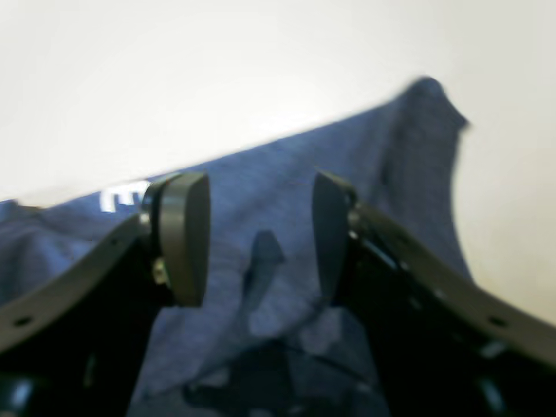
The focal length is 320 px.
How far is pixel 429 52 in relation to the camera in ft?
0.606

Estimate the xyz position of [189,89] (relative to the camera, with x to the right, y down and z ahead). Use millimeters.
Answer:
(-60, -81, 216)

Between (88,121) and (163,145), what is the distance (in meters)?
0.066

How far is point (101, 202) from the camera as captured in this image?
8.72 inches

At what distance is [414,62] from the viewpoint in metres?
0.186

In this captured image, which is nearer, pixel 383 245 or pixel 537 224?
pixel 383 245

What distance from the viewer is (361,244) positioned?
0.263 ft

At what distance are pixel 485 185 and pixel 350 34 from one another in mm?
119

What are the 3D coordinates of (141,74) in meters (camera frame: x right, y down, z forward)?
(-0.097, -0.096, 0.226)

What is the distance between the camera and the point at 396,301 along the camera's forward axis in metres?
0.070

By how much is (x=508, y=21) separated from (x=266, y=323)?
21.5 centimetres

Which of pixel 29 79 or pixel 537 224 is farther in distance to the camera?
pixel 29 79

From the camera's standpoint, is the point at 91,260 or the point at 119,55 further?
the point at 119,55

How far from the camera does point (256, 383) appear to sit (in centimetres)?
17.0

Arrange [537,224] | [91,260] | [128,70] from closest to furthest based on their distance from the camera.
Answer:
[91,260] → [537,224] → [128,70]

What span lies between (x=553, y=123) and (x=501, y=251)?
0.243ft

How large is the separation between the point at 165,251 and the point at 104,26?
0.784 feet

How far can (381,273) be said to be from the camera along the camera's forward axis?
2.93 inches

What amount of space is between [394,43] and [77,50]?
9.05 inches

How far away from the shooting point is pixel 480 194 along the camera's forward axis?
0.564ft

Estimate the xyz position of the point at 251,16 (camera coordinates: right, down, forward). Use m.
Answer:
(-0.018, -0.128, 0.211)

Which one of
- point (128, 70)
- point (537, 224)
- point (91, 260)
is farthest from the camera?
point (128, 70)

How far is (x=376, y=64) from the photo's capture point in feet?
0.625
